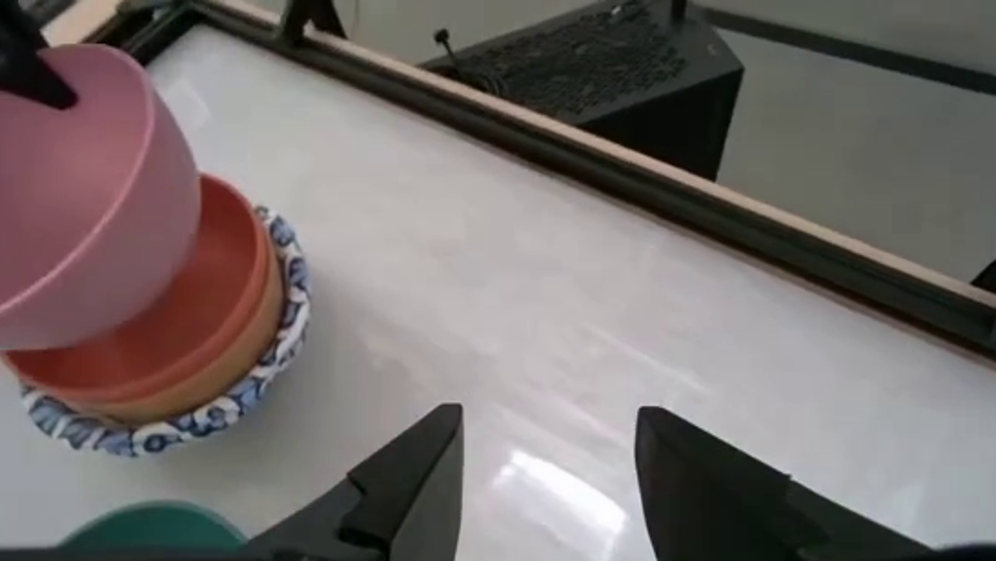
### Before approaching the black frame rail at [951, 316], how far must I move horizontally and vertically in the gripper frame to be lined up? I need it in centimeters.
right: 26.4 cm, then down: 5.7 cm

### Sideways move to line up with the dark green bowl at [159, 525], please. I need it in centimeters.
left: 19.3 cm

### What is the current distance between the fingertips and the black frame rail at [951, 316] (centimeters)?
about 35.7 cm

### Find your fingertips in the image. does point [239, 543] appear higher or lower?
lower

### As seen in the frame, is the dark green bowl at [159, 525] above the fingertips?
no

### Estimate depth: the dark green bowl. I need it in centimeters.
about 32.2 cm

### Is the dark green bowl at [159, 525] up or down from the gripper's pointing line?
down

